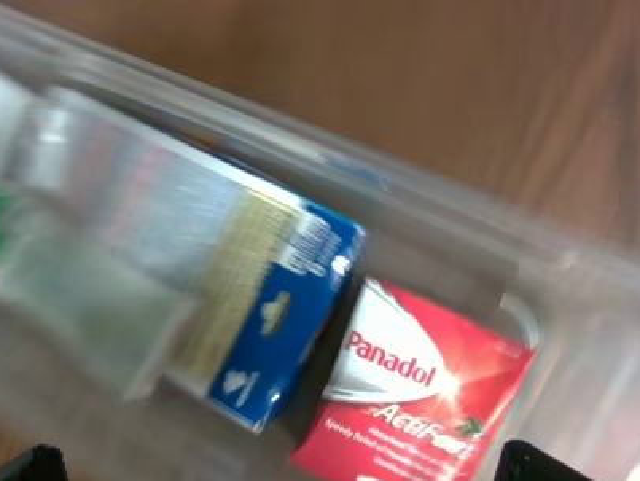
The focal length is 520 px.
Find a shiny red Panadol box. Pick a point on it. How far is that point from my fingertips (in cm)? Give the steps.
Where the fingertips would meet: at (262, 469), depth ≈ 9.5 cm
Shiny red Panadol box: at (429, 373), depth ≈ 20.5 cm
Forward = object depth - fingertip depth = 20.5 - 9.5 = 11.0 cm
Right of the fingertips ≈ 6.5 cm
Down from the fingertips ≈ 0.1 cm
Distance = √(forward² + right² + down²) = √(11.0² + 6.5² + 0.1²) = 12.8 cm
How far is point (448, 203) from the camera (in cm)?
23.9
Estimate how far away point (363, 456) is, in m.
0.208
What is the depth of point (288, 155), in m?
0.260
